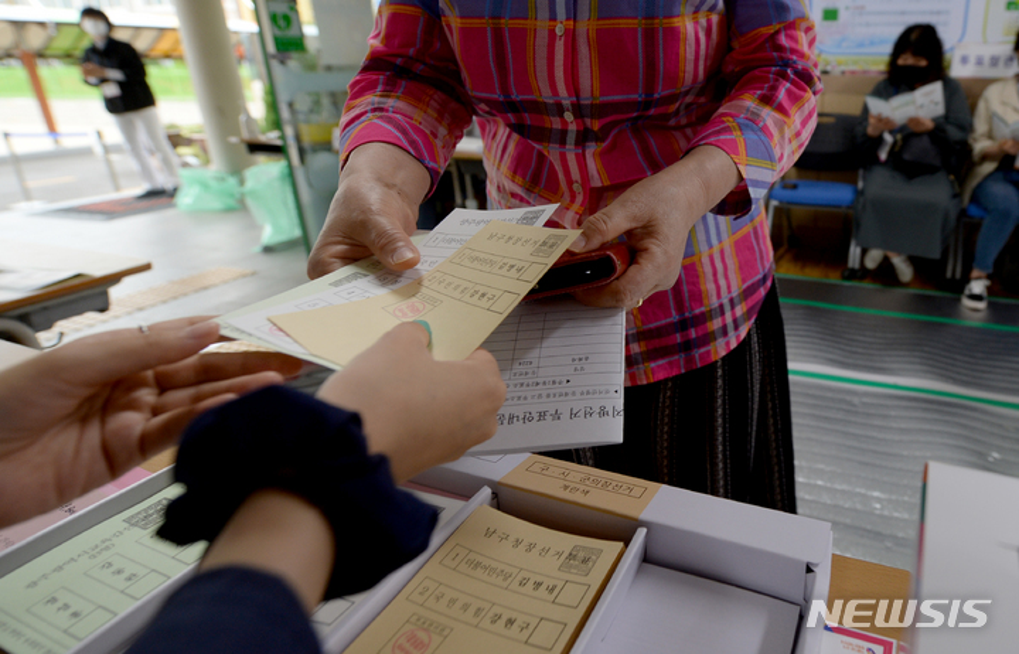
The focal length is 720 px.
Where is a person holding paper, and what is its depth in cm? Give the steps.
Location: (910, 157)
Edge pixels: (899, 279), (924, 24)
Size in the image = sqrt((924 - 899)**2 + (279 - 24)**2) = 256 px
Actual size ~ 115.0 cm
Distance from the camera = focal length * actual size / size in the image = 720 * 115.0 / 256 = 323.4 cm
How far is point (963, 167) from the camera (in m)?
3.406
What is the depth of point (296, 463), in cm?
38.6
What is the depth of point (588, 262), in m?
0.705
